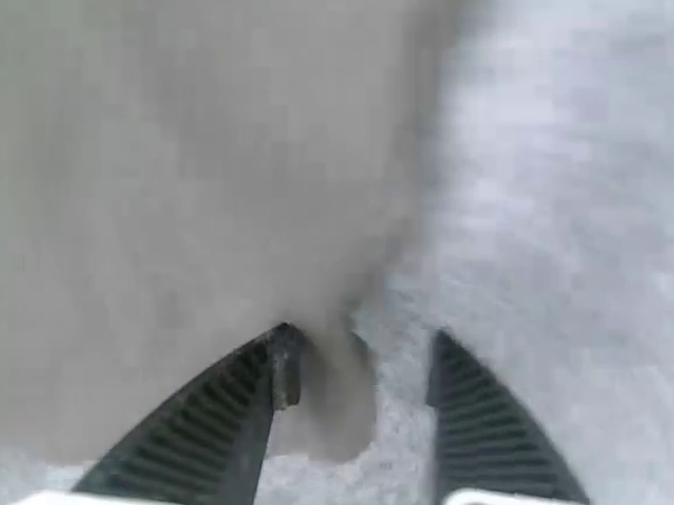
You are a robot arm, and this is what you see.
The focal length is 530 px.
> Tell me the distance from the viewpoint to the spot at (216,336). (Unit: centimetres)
15.0 cm
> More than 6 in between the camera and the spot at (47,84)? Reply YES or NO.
NO
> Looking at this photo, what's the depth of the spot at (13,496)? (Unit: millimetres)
164 mm
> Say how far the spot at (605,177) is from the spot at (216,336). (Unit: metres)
0.123 m
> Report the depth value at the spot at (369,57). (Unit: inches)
5.4 in
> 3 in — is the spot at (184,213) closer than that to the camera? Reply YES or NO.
NO
